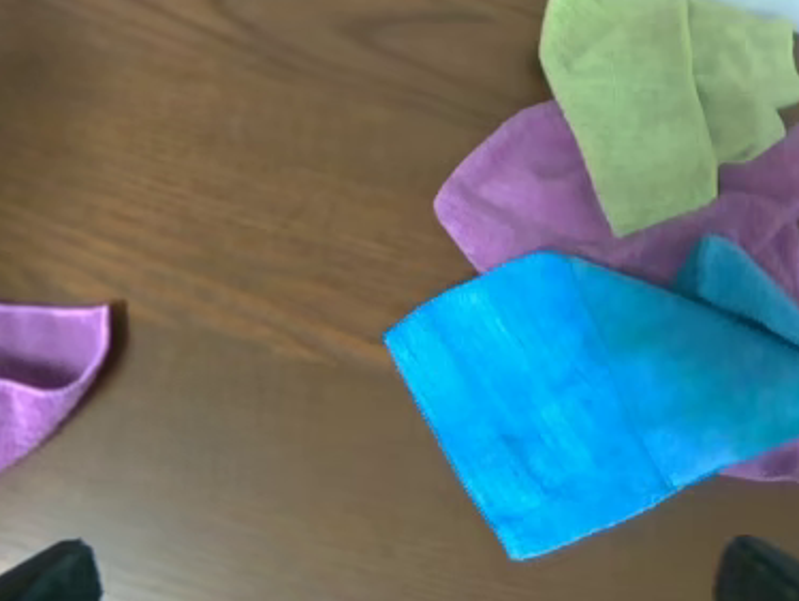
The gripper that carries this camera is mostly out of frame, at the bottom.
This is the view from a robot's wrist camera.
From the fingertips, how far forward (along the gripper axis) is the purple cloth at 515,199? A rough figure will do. 40 centimeters forward.
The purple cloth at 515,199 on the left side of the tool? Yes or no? No.
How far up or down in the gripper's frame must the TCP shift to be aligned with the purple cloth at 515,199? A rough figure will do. 4 centimeters down.
